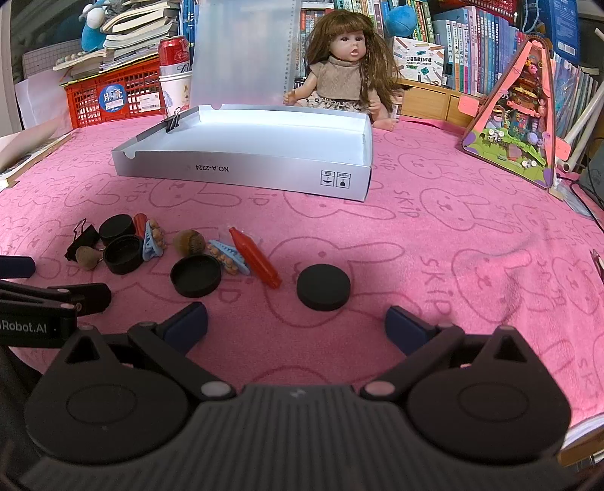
Distance of the point at (x=265, y=158) from the lens (centimetres)? Just the number.
25

From the camera's viewpoint, is the point at (x=138, y=306) closer in than the point at (x=439, y=355)? Write 1 for yes and 0 for no.
0

Determine the distance from the point at (x=349, y=281) to the point at (x=265, y=158). (Unit: centimetres) Just the number.
14

Is the point at (x=463, y=76) out past 30 cm from the camera? Write 1 for yes and 0 for no.
1

